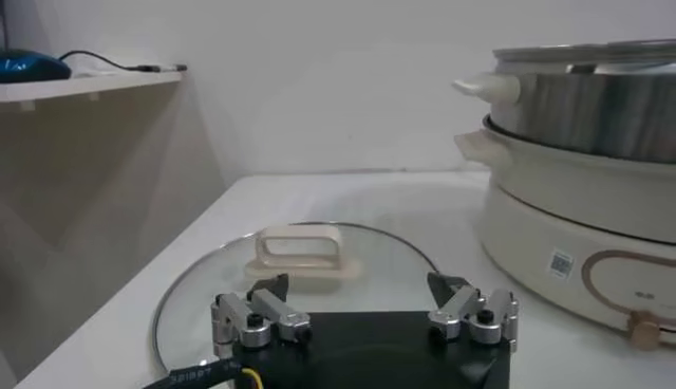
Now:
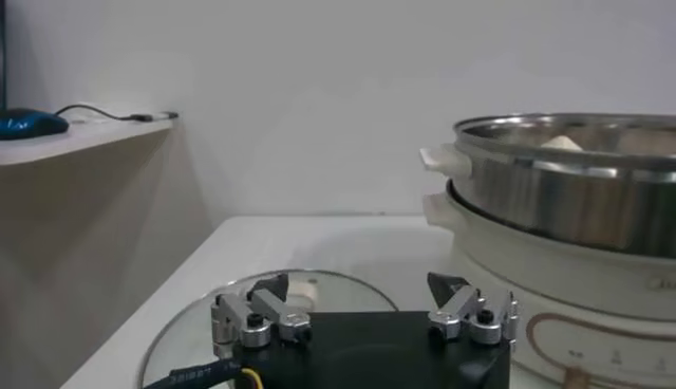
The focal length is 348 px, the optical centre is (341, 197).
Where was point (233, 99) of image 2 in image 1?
[245, 48]
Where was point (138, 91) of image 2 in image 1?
[145, 42]
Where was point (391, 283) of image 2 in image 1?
[417, 235]
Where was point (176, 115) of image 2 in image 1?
[185, 68]
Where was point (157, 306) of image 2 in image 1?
[171, 257]
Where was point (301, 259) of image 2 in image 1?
[320, 213]
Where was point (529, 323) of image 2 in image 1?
[585, 265]
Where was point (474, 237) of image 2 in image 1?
[519, 171]
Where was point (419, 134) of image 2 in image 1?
[445, 82]
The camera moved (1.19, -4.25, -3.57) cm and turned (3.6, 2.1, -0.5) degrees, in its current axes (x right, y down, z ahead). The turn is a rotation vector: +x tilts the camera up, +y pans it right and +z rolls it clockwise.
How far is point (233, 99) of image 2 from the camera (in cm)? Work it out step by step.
In image 1: (245, 48)
Lens distortion: small
Without the rotation = (245, 48) rotated by (-3.6, -2.1, 0.5) degrees = (235, 71)
Shift in y = 71 - 99 = -28 px
Pixels from centre = 71 - 197 = -126 px
Depth = (focal length * move down - pixels from centre * move ahead) / shift = (348 * (-4.25) - (-126) * (-3.57)) / (-28) = (-1479 - 449.82) / (-28) = -1928.82 / (-28) = 68.9 cm
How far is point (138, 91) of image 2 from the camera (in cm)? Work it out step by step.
In image 1: (145, 42)
Lens distortion: small
Without the rotation = (145, 42) rotated by (-3.6, -2.1, 0.5) degrees = (134, 63)
Shift in y = 63 - 91 = -28 px
Pixels from centre = 63 - 197 = -134 px
Depth = (focal length * move down - pixels from centre * move ahead) / shift = (348 * (-4.25) - (-134) * (-3.57)) / (-28) = (-1479 - 478.38) / (-28) = -1957.38 / (-28) = 69.9 cm
